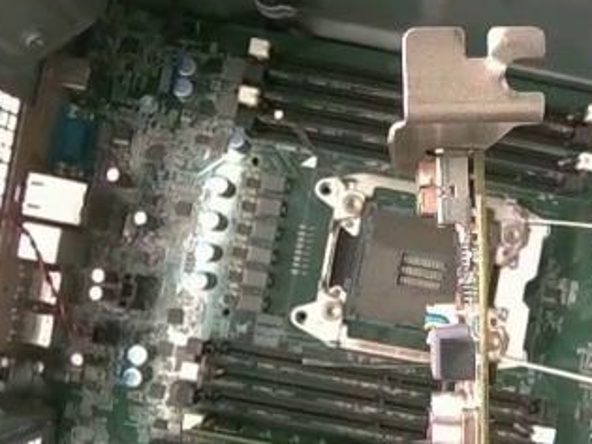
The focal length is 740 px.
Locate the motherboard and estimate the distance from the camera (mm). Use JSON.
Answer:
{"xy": [277, 298], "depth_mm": 322}

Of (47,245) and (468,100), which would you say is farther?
(47,245)

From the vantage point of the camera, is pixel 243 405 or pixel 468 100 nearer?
pixel 468 100

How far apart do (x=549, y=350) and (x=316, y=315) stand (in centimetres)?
10.2

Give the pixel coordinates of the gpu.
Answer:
(459, 110)

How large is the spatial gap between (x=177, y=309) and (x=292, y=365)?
55 millimetres

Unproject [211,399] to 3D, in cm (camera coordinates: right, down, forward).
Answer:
(-3.5, 7.5, 31.3)

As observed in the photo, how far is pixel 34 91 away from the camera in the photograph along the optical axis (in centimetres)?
31.1

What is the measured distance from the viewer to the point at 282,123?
0.325 metres

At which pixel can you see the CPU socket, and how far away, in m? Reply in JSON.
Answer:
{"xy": [405, 268], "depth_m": 0.315}

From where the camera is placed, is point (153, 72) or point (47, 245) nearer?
point (47, 245)

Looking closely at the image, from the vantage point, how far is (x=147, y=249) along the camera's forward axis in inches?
13.07

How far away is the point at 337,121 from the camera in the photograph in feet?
1.064

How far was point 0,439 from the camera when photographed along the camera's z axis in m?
0.286

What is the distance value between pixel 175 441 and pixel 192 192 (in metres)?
0.107

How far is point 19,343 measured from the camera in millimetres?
323

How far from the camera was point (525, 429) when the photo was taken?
11.59 inches

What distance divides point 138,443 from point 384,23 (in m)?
0.205

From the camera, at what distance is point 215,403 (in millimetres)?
314

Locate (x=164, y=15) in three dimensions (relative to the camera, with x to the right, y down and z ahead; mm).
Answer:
(-55, -88, 339)
